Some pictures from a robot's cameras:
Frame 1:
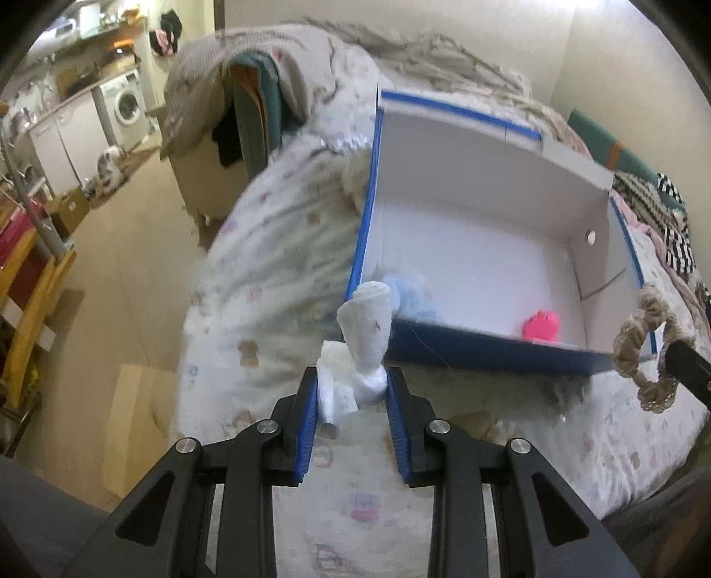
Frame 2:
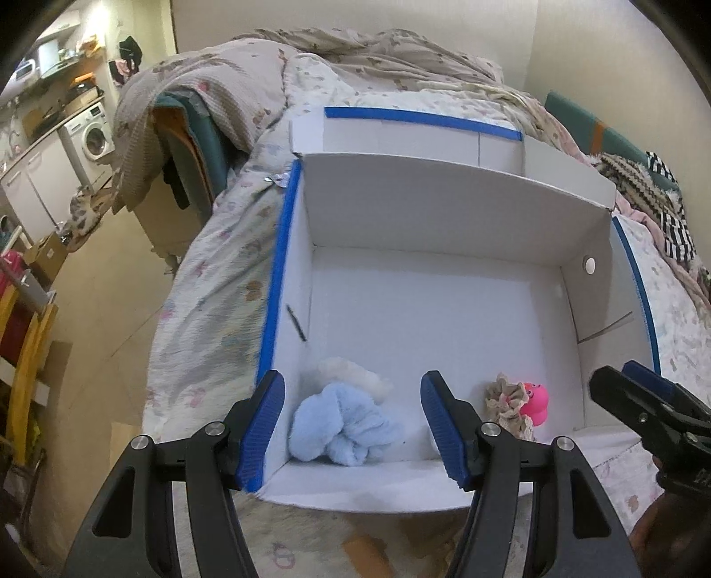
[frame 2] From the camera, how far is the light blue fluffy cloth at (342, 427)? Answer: ~0.181 m.
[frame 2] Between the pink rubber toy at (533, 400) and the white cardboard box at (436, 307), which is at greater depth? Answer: The white cardboard box.
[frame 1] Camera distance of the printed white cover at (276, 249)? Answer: ~0.309 m.
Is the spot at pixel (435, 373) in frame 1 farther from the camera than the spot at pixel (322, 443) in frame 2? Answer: Yes.
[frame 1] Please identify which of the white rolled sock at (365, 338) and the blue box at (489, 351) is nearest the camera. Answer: The white rolled sock.
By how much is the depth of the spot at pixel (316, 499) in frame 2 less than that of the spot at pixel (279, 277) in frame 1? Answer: 0.186 m.
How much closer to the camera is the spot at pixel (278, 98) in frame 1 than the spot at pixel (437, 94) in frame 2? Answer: 0.338 m.
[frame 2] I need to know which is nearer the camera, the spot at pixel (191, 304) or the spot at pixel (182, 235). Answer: The spot at pixel (191, 304).
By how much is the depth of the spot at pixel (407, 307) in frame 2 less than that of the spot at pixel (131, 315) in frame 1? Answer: 0.498 m.
